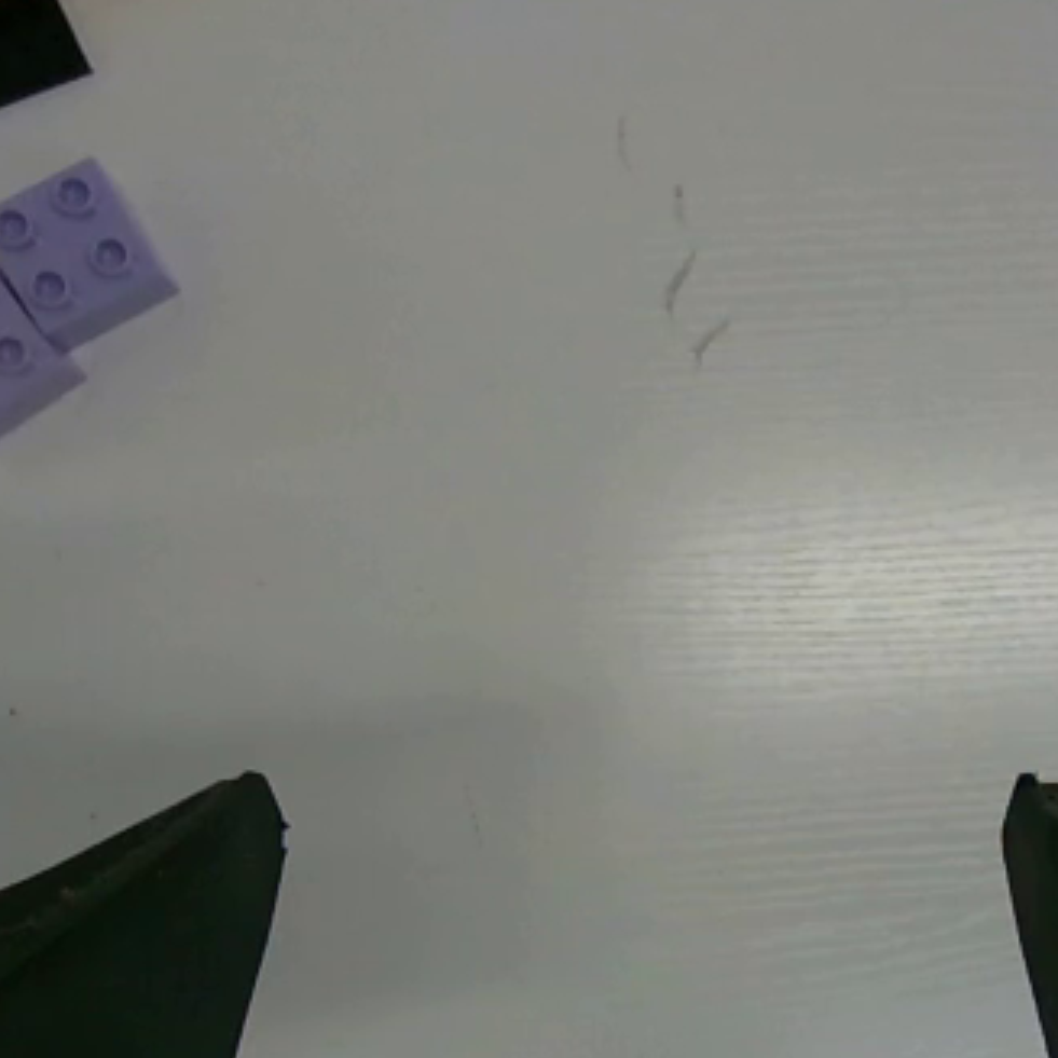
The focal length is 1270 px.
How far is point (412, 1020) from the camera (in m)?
0.333
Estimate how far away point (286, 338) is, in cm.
32.3
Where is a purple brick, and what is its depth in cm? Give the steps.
Position in the image: (69, 244)
Opposite edges: (16, 292), (134, 218)
Size in pixels = sqrt((134 - 16)^2 + (292 - 218)^2) = 139 px
Real size: about 3.2 cm
Depth = focal length * real size / size in pixels = 1270 * 3.2 / 139 = 29.2 cm
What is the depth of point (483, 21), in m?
0.328
